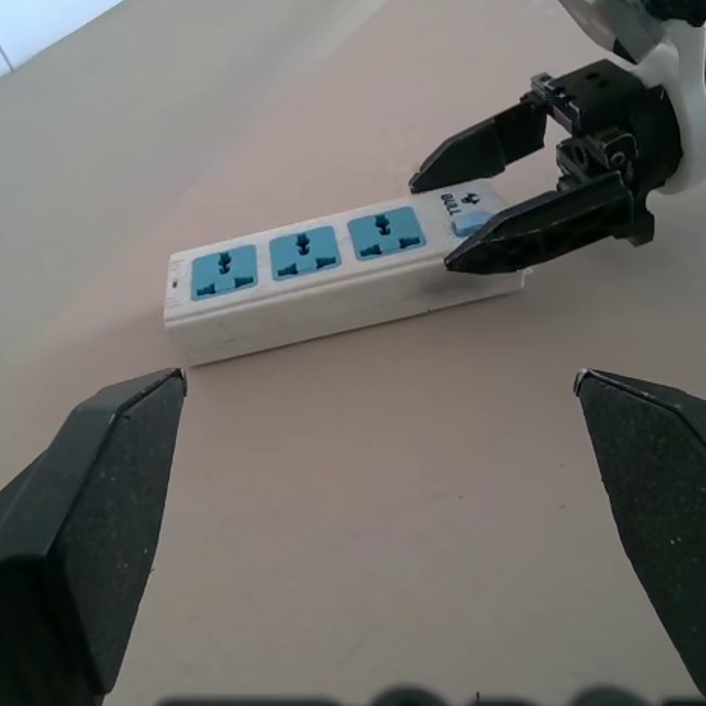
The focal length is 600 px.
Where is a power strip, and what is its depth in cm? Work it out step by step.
Location: (361, 267)
Opposite edges: (166, 314), (455, 245)
Span in pixels = √((455 − 166)² + (314 − 245)²) = 297 px
True span ≈ 14.1 cm
Depth = focal length × true span ÷ span in pixels = 600 × 14.1 ÷ 297 = 28.5 cm
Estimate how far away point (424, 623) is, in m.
0.202
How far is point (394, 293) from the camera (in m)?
0.286
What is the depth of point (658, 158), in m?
0.249
